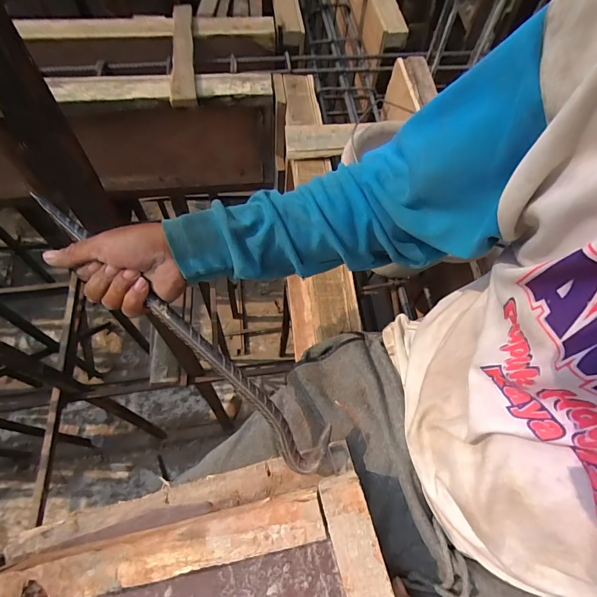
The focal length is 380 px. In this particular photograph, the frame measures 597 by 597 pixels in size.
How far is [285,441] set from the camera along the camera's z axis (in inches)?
14.14

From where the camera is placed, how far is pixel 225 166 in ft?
3.30

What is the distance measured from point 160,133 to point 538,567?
994mm

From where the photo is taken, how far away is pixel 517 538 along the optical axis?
12.22 inches

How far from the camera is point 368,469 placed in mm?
397

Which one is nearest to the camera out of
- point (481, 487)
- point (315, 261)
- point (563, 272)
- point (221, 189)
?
point (563, 272)

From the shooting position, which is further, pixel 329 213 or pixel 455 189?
pixel 329 213

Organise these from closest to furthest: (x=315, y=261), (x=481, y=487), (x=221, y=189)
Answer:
(x=481, y=487), (x=315, y=261), (x=221, y=189)

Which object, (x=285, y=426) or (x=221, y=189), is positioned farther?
(x=221, y=189)

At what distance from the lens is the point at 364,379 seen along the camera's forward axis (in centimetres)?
43.3

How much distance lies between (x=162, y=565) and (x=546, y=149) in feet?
1.38

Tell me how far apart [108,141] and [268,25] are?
0.52 metres

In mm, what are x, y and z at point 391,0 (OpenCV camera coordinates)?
(282, -898, 1135)

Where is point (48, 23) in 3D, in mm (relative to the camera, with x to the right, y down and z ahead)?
(-607, -667, 913)

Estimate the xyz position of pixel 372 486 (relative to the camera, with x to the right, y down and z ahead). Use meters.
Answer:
(0.077, 0.195, 0.391)

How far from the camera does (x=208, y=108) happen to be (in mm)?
839

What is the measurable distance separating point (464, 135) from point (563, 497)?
0.895ft

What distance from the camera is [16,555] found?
387mm

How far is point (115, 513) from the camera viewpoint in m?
0.39

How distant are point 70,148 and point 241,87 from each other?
15.25 inches

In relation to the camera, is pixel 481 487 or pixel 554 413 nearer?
pixel 554 413

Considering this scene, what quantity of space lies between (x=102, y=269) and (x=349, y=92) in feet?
2.56

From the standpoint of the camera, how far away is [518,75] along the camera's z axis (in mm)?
228
